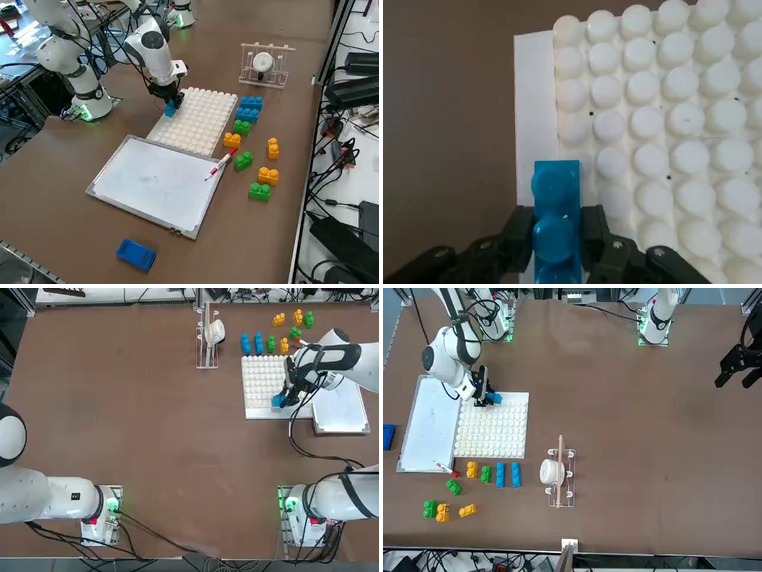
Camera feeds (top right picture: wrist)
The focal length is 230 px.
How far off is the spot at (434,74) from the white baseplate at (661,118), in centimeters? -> approximately 25.0 cm
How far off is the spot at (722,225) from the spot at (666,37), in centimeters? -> approximately 16.1 cm
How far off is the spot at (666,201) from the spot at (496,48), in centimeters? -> approximately 23.1 cm
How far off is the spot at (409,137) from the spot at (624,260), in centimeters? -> approximately 27.0 cm
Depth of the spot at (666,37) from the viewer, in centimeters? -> approximately 19.6 cm
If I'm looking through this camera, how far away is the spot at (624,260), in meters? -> approximately 0.089 m
